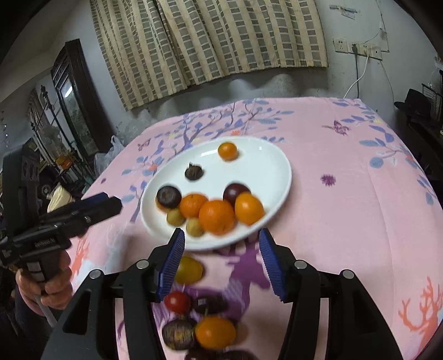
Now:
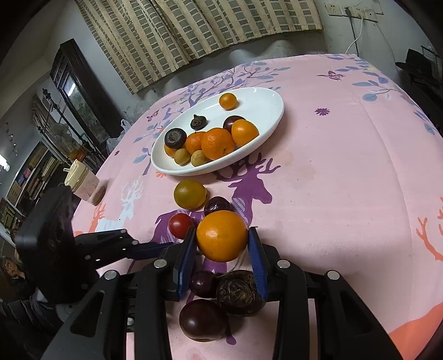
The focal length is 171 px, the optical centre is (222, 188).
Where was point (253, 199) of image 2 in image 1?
[251, 284]
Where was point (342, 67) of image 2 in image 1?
[347, 117]
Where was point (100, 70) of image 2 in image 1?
[98, 79]
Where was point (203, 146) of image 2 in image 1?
[200, 217]
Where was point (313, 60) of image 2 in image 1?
[318, 105]
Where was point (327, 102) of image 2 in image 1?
[334, 167]
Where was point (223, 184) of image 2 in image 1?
[220, 260]
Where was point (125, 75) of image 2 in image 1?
[121, 89]
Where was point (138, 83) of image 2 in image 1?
[133, 100]
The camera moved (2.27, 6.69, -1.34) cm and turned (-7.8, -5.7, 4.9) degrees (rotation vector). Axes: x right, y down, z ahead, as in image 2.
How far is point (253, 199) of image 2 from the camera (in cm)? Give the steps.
Same point in image 1: (251, 284)
Lens distortion: too large to triangulate
Estimated depth ≈ 18.8 cm
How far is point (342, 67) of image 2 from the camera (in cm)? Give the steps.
Same point in image 1: (347, 117)
Lens distortion: too large to triangulate
Estimated depth ≈ 29.0 cm
